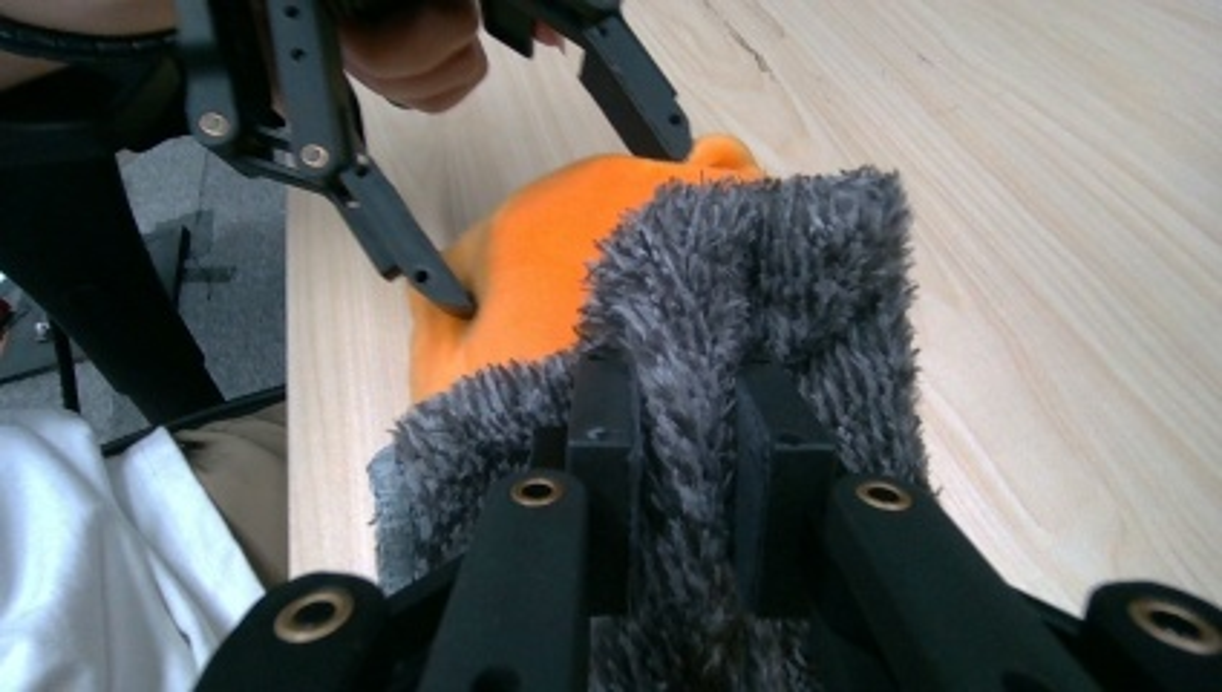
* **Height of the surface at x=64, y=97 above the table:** 5.4 centimeters
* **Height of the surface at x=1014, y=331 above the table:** 0.0 centimeters
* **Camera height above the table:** 19.9 centimeters
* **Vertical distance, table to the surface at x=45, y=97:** 5.6 centimeters
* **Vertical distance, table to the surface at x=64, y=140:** 4.6 centimeters
